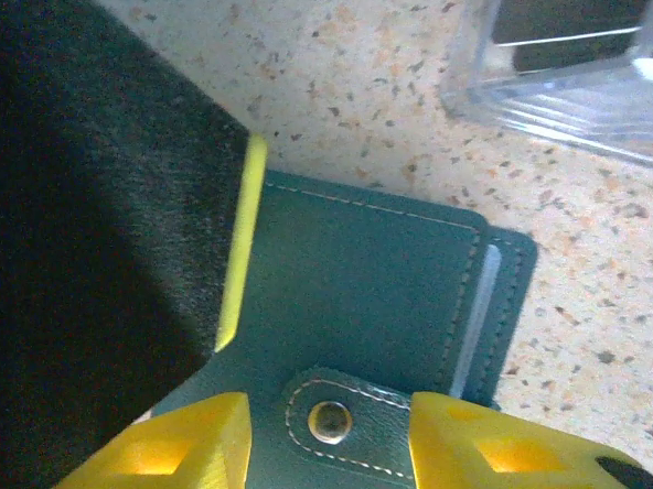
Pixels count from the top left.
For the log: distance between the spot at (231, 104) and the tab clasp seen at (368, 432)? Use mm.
84
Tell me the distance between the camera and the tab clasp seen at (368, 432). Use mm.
96
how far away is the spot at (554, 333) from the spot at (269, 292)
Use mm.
72
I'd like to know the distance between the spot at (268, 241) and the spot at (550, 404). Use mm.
84
